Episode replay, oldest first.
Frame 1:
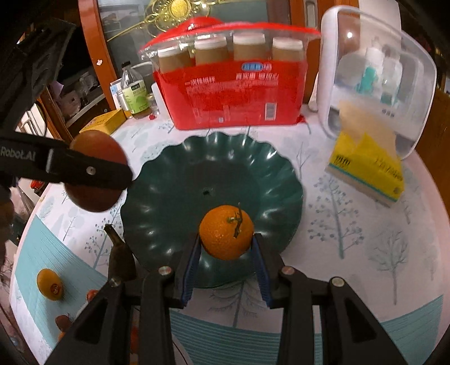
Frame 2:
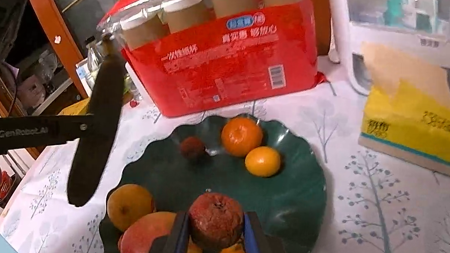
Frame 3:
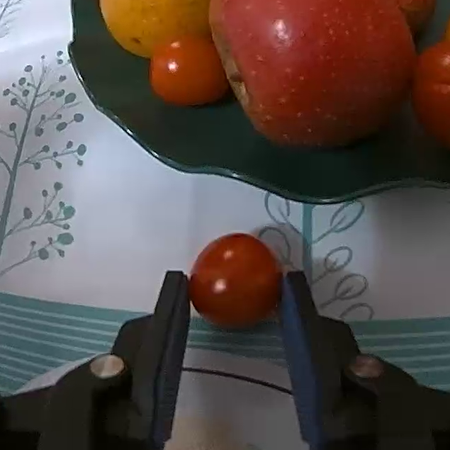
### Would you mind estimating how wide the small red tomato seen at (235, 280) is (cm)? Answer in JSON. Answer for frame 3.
{"answer_cm": 2.5}

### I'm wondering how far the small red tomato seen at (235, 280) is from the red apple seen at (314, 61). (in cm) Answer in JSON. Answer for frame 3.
{"answer_cm": 6.0}

